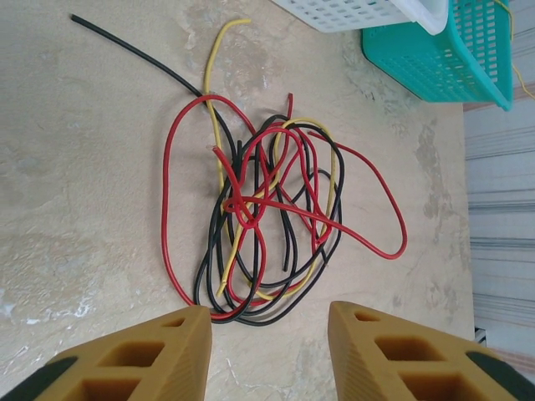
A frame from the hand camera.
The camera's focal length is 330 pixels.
If the picture stays fixed, which way must the frame move to put the teal basket at 461,64 in the centre, right or left?
right
Which image half, right or left, should the arm drop a lid in so it is on the other side from the part of the teal basket at 461,64?
left
